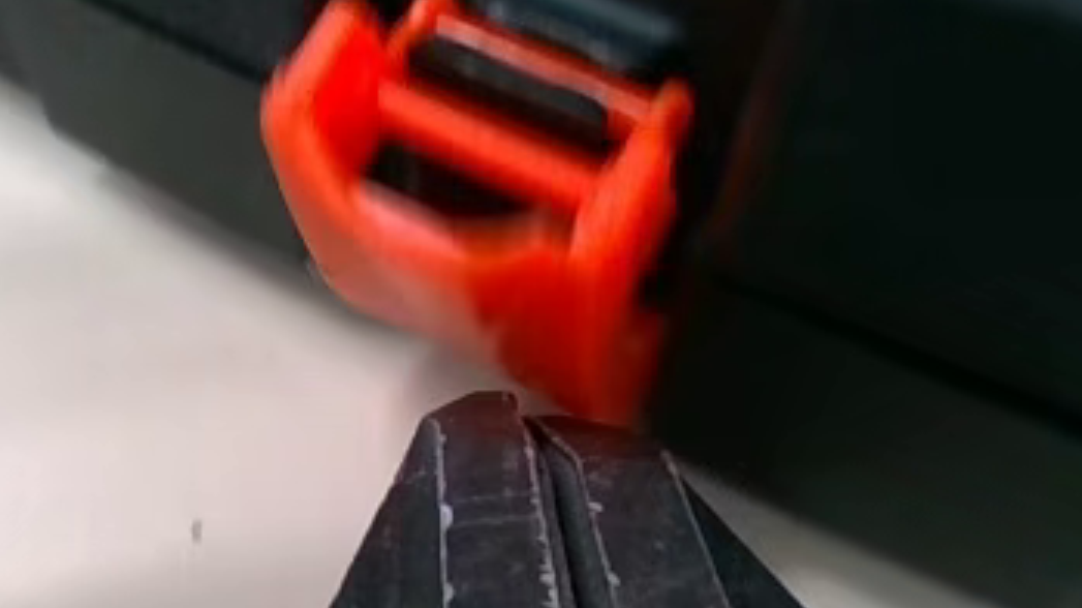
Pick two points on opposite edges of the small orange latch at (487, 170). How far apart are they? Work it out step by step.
True size ≈ 2.2 cm
Edge pixels: (420, 332), (540, 46)
Size in the image = √((540 - 420)² + (332 - 46)²) = 310 px
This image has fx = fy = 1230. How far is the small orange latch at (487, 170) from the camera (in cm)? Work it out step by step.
Distance = focal length × true size / size in the image = 1230 × 2.2 / 310 = 8.7 cm
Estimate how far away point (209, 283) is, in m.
0.122
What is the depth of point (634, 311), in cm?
8.6
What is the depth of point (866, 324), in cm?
8.6
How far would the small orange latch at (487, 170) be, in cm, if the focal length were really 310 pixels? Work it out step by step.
Distance = focal length × true size / size in the image = 310 × 2.2 / 310 = 2.2 cm
